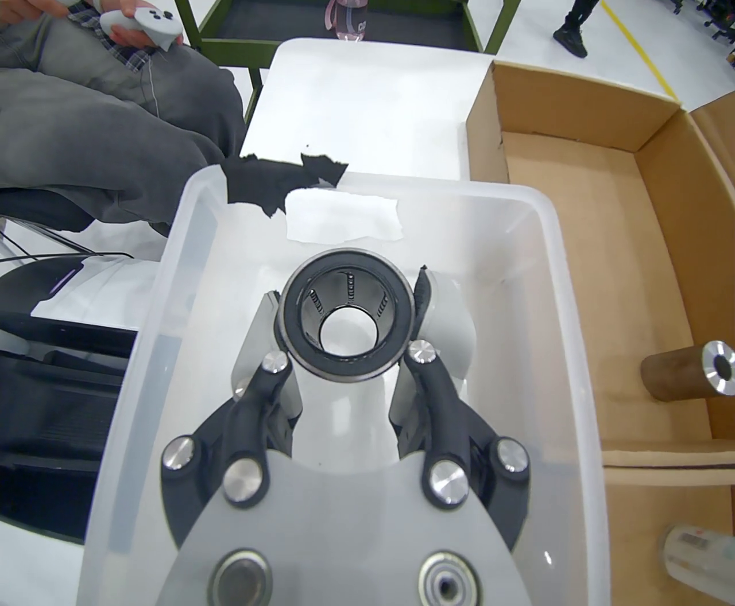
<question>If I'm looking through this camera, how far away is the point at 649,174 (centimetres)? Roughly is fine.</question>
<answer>27 cm.</answer>
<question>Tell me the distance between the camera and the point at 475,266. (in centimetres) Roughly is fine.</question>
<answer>21 cm.</answer>
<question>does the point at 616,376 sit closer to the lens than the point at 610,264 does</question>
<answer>Yes.</answer>
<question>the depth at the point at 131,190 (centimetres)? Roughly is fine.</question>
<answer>41 cm.</answer>
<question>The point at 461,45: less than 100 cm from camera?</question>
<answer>Yes.</answer>
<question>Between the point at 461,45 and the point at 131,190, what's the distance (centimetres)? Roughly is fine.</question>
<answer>83 cm.</answer>
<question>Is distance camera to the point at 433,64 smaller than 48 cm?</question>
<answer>Yes.</answer>
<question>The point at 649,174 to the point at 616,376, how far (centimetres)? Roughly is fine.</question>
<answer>24 cm.</answer>
